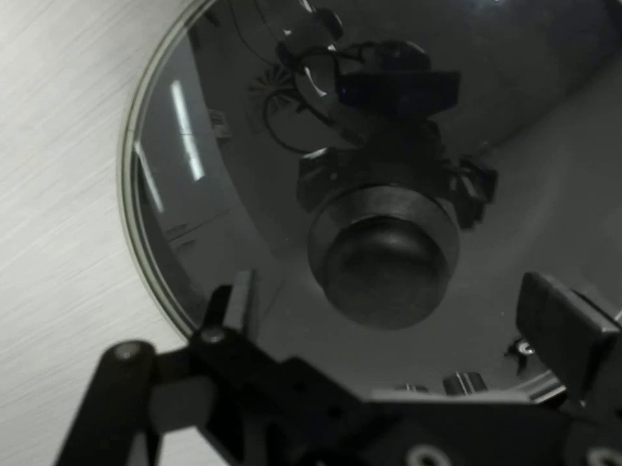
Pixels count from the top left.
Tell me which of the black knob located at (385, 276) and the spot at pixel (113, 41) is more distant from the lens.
The spot at pixel (113, 41).

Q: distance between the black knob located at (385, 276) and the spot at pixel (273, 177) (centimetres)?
17 cm.

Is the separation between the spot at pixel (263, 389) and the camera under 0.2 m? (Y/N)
Y.

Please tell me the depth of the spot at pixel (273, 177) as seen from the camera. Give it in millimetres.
323 mm.

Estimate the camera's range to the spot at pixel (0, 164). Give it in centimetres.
36 cm.

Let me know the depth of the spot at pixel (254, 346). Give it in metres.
0.11 m.

